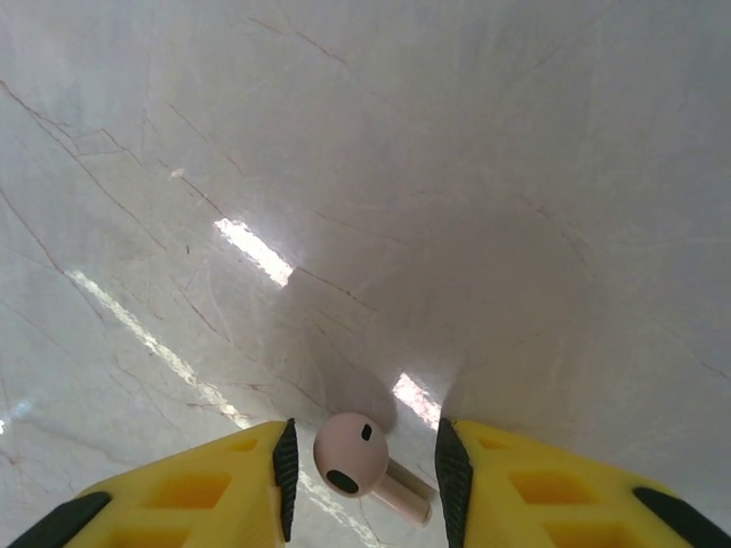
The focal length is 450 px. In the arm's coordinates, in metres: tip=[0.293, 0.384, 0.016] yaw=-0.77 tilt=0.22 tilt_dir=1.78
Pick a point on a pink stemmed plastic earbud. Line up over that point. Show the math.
Pink stemmed plastic earbud: pixel (351, 450)
Spot straight below the gripper: (367, 444)
Error right in the picture ≈ -0.001 m
Error up in the picture ≈ 0.004 m
Picture right, in the arm's axes = (cos(yaw), sin(yaw)) = (cos(-0.77), sin(-0.77)) = (0.718, -0.696)
Picture up, in the arm's axes = (-sin(yaw), cos(yaw)) = (0.696, 0.718)
Move = error right × picture right + error up × picture up = -0.001 × (0.718, -0.696) + 0.004 × (0.696, 0.718) = (0.002, 0.004) m
New position = tip + move = (0.293, 0.384) + (0.002, 0.004) = (0.295, 0.388) m
Distance to move = √(0.002² + 0.004²) = 0.004 m
Lined up already (within 0.02 m)? 0.004 < 0.02, so yes
